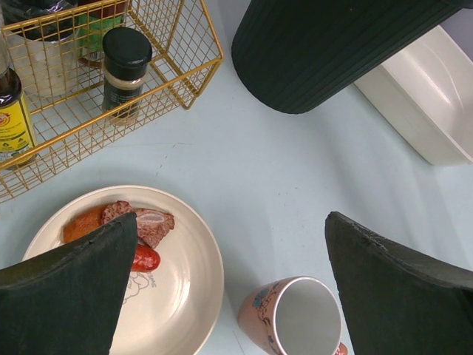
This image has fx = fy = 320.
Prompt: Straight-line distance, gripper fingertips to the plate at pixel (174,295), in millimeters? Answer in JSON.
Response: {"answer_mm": 240}

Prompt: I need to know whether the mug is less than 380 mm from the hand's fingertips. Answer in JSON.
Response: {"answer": true}

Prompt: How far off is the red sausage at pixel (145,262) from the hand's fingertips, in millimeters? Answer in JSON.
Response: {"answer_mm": 211}

